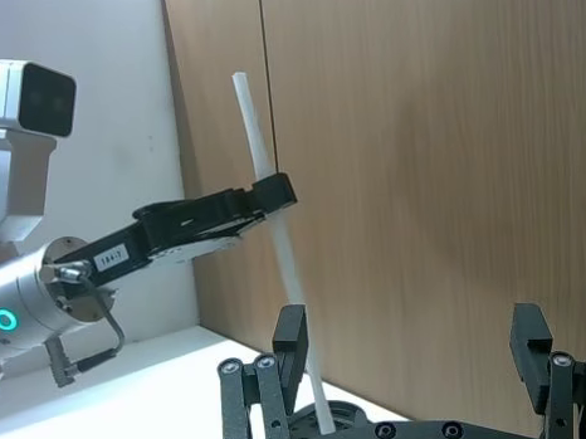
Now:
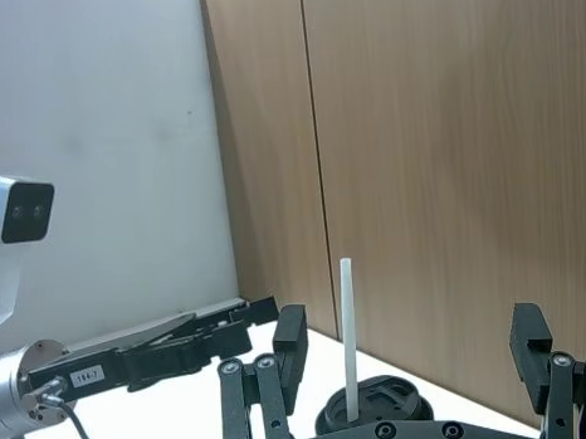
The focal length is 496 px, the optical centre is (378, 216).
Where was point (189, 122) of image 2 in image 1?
[149, 147]
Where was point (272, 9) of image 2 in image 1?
[234, 36]
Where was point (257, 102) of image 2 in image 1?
[218, 127]
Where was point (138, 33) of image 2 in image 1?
[99, 57]
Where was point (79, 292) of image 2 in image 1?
hidden
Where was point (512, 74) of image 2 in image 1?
[462, 103]
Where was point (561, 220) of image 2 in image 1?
[510, 243]
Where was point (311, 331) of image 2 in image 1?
hidden
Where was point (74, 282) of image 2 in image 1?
hidden
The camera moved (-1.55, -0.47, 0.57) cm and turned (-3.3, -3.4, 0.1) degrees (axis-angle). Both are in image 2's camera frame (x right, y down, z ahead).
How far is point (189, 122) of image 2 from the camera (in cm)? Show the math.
Match in image 1: (149, 147)
Lens distortion: small
With the camera's turn undone = (149, 147) rotated by (3.3, 3.4, -0.1) degrees = (182, 120)
Parallax in x = 182 - 189 = -7 px, too small to triangulate
Depth by eye ≈ 90.8 cm
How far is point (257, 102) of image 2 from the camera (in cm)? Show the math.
Match in image 1: (218, 127)
Lens distortion: small
With the camera's turn undone = (218, 127) rotated by (3.3, 3.4, -0.1) degrees = (248, 99)
Parallax in x = 248 - 257 = -9 px, too small to triangulate
Depth by eye ≈ 81.4 cm
